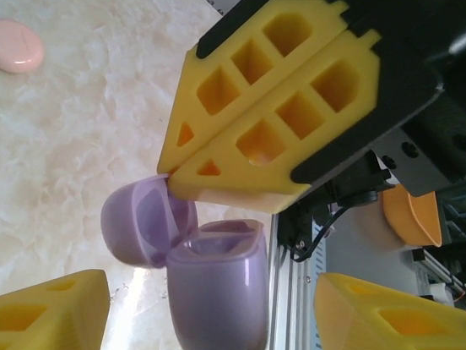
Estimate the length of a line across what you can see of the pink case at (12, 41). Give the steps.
True size: about 4.7 cm
Edges: (12, 19), (12, 73)
Size in the image = 73 - 19 = 54 px
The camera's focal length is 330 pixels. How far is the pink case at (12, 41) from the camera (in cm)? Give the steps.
Distance = focal length * true size / size in the image = 330 * 4.7 / 54 = 28.7 cm
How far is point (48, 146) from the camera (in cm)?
29.4
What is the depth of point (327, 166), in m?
0.079
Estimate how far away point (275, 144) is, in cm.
8.7
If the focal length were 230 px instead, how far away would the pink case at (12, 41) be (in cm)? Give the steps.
Distance = focal length * true size / size in the image = 230 * 4.7 / 54 = 20.0 cm
